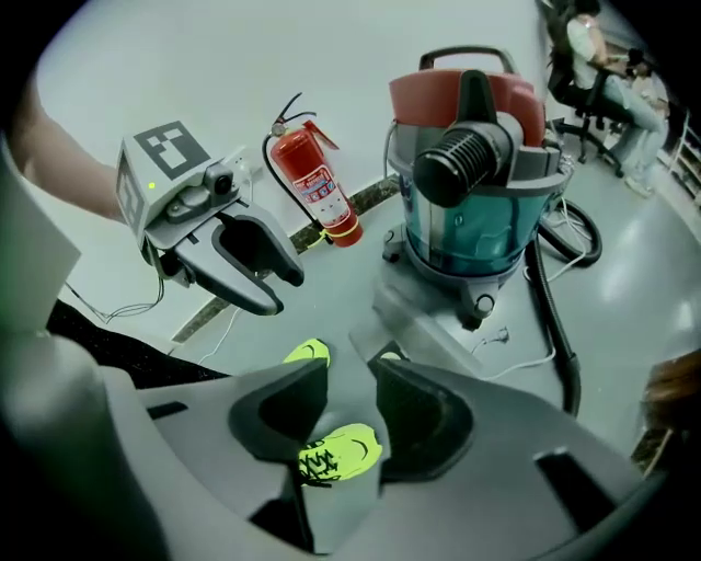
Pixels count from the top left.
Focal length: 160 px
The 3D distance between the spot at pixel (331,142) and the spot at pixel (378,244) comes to 0.360 meters.
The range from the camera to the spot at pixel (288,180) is 0.417 meters.
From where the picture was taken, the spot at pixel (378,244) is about 0.577 meters away.
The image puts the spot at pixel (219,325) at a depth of 0.708 meters.
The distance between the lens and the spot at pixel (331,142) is 0.391 meters.
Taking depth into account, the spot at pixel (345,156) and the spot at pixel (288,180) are 0.233 meters apart.
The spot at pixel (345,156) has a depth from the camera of 0.501 meters.
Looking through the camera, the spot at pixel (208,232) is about 0.112 meters away.
